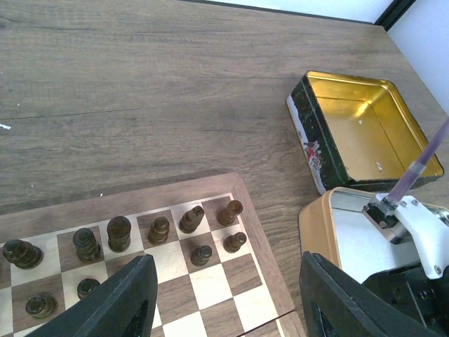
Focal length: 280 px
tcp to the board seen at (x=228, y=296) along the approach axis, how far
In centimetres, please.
The board seen at (x=228, y=296) is 9.5 centimetres ahead.
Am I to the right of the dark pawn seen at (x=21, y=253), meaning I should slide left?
Yes.
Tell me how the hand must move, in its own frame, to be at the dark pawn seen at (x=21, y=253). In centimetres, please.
It's 13.4 centimetres left, 5.0 centimetres down and 6.5 centimetres forward in the gripper's frame.
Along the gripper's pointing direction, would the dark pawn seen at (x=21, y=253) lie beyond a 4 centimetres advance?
Yes.
